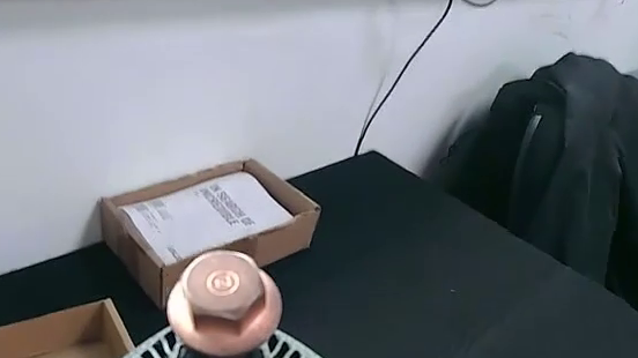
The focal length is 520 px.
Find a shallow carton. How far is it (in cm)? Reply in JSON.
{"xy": [265, 240], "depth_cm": 53.8}
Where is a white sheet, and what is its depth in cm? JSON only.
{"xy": [201, 216], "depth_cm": 53.4}
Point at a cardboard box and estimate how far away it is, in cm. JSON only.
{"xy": [9, 338], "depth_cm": 37.6}
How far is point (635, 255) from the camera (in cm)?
84.7
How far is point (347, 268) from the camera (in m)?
0.587
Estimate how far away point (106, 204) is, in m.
0.503
